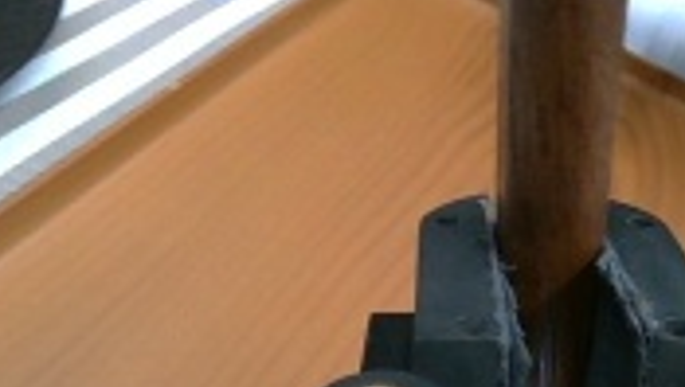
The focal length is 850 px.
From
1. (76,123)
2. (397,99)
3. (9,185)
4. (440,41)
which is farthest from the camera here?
(440,41)

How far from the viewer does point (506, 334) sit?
0.078 m

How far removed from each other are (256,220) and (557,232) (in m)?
0.196

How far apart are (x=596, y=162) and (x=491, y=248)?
0.017 m

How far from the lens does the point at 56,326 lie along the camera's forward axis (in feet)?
0.765

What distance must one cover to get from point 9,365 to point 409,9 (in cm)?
25.1

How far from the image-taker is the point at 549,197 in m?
0.087

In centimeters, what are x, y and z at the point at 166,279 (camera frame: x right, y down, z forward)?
(-4.9, 2.5, 25.3)

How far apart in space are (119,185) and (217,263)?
0.042 m

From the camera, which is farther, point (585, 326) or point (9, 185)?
point (9, 185)

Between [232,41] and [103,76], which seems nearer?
[103,76]

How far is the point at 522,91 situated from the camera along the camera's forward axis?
8.3 cm

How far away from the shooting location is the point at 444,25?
0.400 m

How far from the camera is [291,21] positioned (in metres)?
0.359

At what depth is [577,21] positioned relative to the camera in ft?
0.253

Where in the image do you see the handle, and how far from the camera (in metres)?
(573, 21), 0.077 metres

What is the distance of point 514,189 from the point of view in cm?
8.9

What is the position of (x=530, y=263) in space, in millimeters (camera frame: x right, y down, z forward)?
(21, 8, 91)
